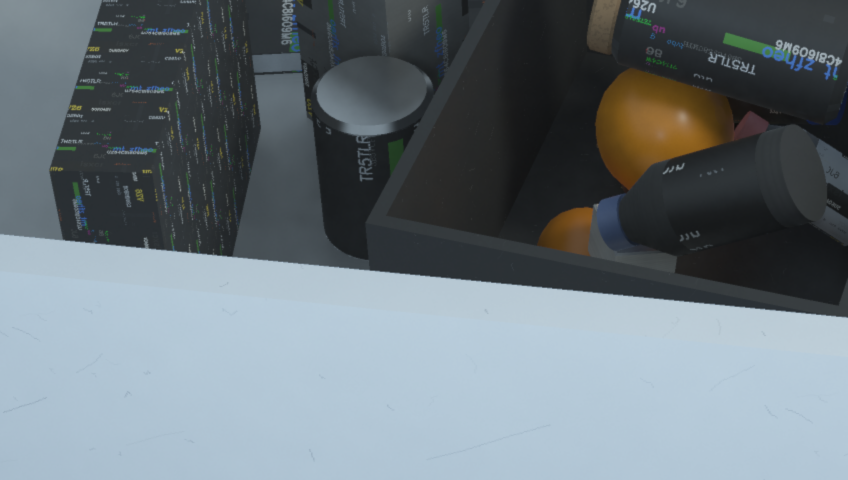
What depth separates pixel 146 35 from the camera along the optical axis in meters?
1.44

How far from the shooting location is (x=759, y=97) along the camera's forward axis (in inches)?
57.04

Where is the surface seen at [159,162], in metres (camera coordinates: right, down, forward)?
(-0.141, -0.041, 1.369)

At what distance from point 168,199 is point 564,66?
368 millimetres

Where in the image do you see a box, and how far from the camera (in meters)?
(160,128), 1.376 meters

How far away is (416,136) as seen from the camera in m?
1.40

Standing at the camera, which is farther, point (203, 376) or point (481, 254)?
point (481, 254)

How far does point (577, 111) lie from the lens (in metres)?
1.67

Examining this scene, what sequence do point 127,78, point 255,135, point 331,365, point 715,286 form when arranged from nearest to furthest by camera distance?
point 331,365 < point 715,286 < point 127,78 < point 255,135

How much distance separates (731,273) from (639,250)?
0.431ft

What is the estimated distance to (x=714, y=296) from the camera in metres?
1.30

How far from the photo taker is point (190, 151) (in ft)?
4.76

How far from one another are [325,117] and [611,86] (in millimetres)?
170

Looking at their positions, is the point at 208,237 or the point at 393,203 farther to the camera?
the point at 208,237

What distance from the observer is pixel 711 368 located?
93.4cm

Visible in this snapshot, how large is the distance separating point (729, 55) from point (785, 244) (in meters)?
0.18

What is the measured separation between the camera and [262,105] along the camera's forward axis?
169.9cm

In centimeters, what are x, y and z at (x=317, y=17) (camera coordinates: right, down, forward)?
(-6.7, -14.0, 160.9)
